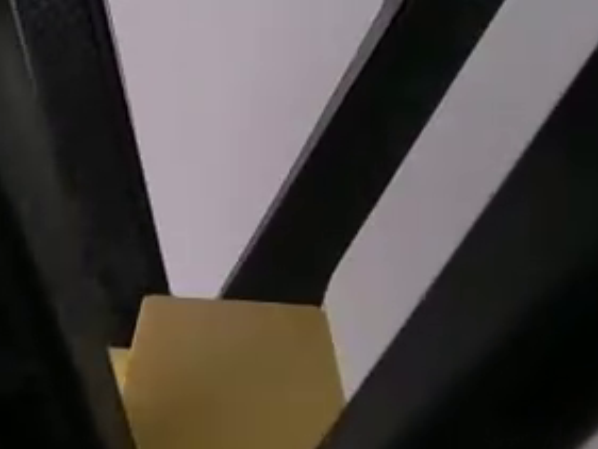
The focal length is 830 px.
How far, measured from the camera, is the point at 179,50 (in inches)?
12.46

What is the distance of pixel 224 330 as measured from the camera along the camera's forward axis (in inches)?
3.56

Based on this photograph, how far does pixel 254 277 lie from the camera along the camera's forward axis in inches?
4.05

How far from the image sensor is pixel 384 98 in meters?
0.098

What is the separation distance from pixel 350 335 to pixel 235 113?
9.2 centimetres

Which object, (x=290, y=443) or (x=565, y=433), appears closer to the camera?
(x=565, y=433)

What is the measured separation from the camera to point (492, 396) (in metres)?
0.043

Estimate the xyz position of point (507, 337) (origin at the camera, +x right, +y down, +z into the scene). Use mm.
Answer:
(10, 6, 42)

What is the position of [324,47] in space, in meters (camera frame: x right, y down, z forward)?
(0.008, -0.060, 0.290)

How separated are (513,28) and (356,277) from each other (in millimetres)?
90

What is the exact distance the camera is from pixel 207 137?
0.979 feet

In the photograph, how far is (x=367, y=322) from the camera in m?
0.254

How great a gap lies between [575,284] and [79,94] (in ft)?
0.212

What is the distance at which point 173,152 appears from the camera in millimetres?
303

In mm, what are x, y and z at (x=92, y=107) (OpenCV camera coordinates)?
(-23, -13, 92)

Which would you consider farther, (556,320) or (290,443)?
(290,443)

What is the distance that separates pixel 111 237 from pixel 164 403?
0.027 metres

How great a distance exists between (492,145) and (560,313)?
0.222m

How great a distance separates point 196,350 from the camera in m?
0.086
